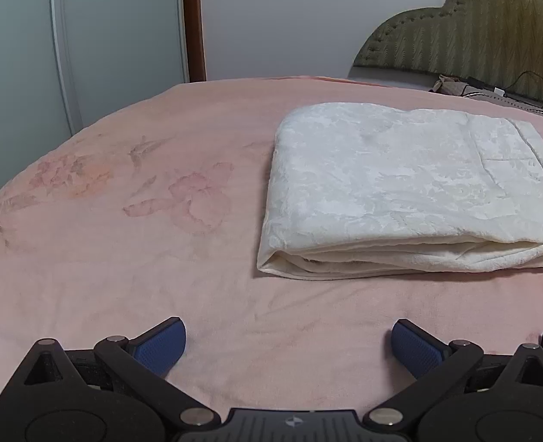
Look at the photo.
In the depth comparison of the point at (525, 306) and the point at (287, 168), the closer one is the point at (525, 306).
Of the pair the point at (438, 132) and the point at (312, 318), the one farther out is the point at (438, 132).
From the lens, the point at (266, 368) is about 12.2 cm away.
